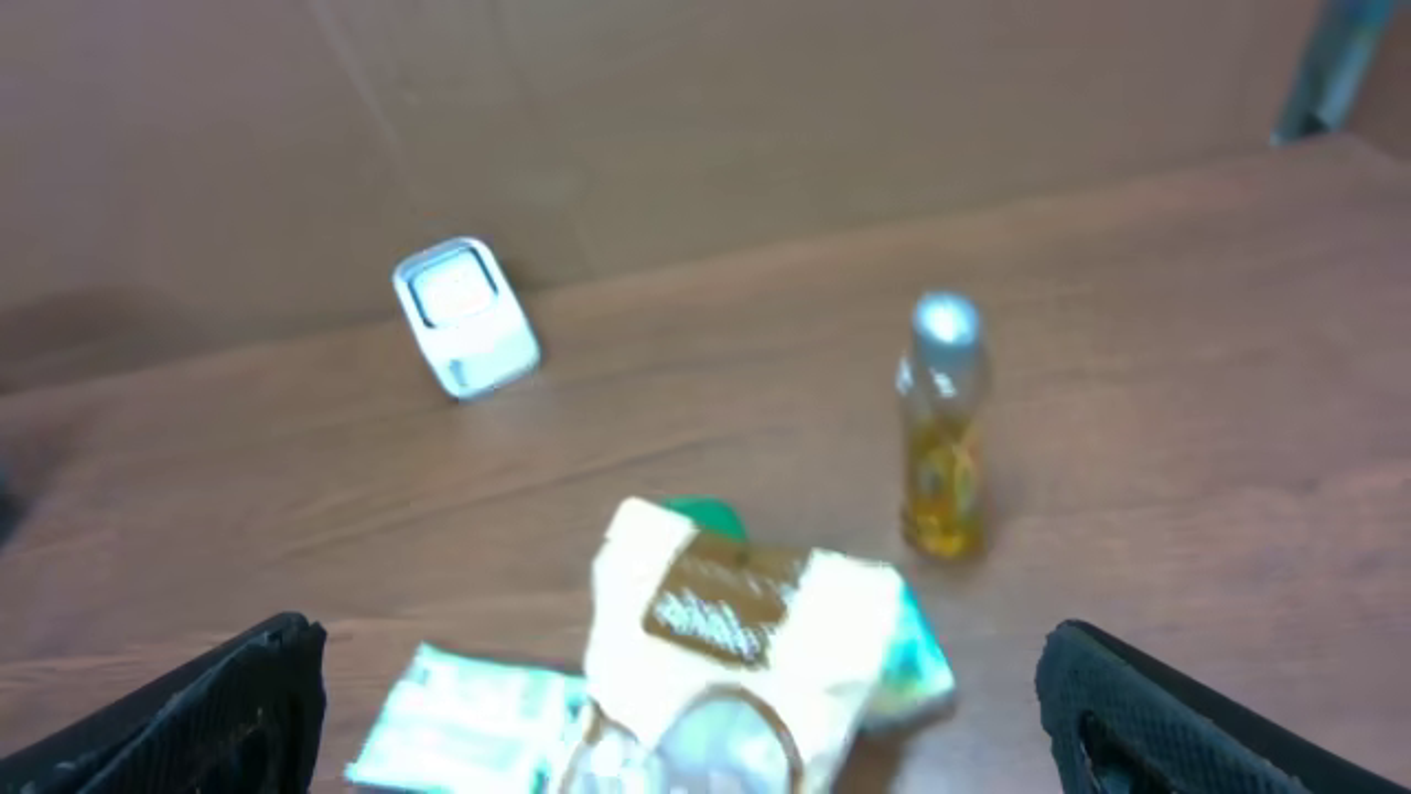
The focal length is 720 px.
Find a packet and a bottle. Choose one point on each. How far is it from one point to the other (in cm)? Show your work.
Packet: at (741, 631), depth ≈ 31.9 cm
Bottle: at (942, 376), depth ≈ 34.9 cm
Gap in the image plane ≈ 15.2 cm
Depth gap = 34.9 - 31.9 = 3.0 cm
Total distance = sqrt(gap in the image plane^2 + depth gap^2) = sqrt(15.2^2 + 3.0^2) = 15.5 cm
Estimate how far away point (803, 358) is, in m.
0.58
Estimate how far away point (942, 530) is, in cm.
41.5
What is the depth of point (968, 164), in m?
0.66
